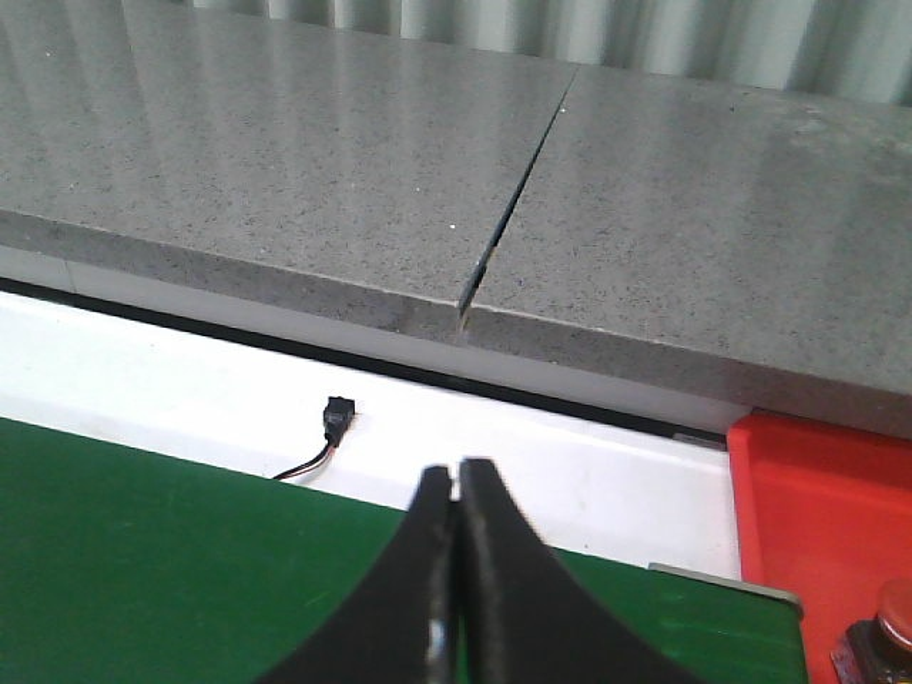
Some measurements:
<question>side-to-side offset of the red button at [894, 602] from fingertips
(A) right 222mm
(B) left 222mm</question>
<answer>A</answer>
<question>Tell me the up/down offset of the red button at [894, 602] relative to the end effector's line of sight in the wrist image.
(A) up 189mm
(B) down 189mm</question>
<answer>B</answer>
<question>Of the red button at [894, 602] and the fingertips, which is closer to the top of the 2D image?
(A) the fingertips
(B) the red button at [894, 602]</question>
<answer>A</answer>
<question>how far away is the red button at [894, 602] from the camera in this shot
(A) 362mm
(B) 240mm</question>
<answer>A</answer>
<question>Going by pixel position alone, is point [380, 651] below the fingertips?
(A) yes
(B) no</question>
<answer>A</answer>
